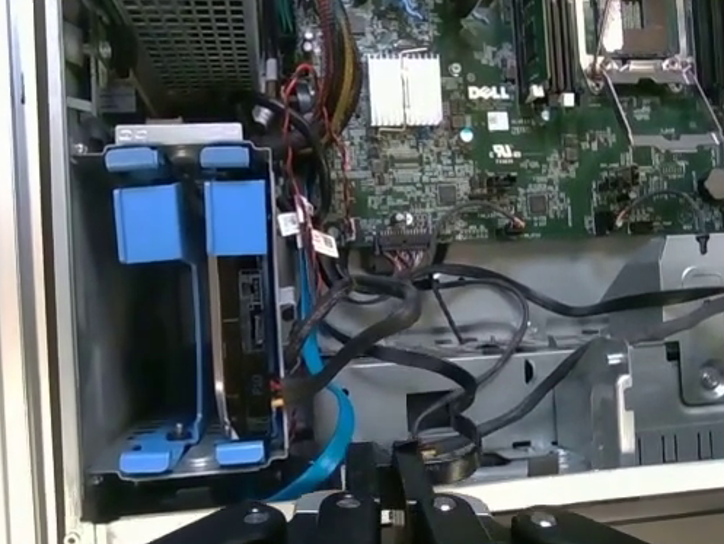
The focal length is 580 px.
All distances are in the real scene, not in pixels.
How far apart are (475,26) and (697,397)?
9.75 inches

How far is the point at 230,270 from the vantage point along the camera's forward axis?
20.6 cm

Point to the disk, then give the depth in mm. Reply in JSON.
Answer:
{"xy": [242, 315], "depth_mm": 205}

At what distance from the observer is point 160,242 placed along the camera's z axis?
19.7 centimetres

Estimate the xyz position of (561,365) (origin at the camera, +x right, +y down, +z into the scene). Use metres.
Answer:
(0.089, 0.042, 0.259)

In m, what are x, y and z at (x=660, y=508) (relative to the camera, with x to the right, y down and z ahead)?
(0.108, 0.086, 0.210)

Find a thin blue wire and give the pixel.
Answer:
(343, 425)

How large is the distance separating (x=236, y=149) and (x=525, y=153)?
225mm

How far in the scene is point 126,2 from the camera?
0.212 meters

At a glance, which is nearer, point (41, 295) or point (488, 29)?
point (41, 295)

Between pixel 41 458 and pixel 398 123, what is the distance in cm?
28.9

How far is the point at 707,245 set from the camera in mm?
296

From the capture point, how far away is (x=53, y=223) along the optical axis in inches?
7.14

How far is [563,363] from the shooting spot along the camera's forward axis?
0.849 feet

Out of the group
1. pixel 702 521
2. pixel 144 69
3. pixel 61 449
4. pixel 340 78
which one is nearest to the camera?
pixel 61 449

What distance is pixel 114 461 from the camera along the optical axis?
193 mm

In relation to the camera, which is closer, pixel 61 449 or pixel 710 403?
pixel 61 449

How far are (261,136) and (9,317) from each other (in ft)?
0.613

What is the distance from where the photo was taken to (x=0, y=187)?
0.332m
